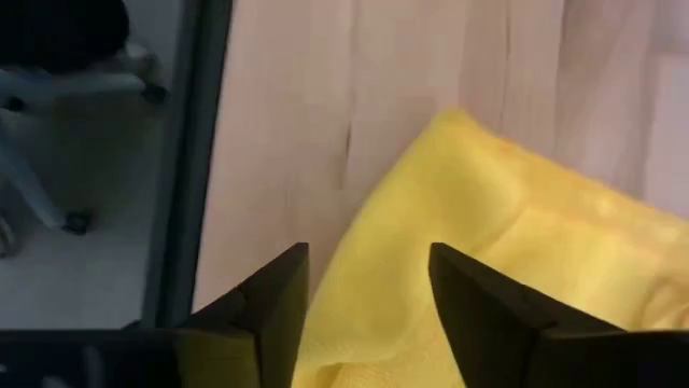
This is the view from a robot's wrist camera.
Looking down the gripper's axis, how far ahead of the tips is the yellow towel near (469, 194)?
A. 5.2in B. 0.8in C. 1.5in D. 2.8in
C. 1.5in
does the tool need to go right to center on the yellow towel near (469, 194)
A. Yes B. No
A. Yes
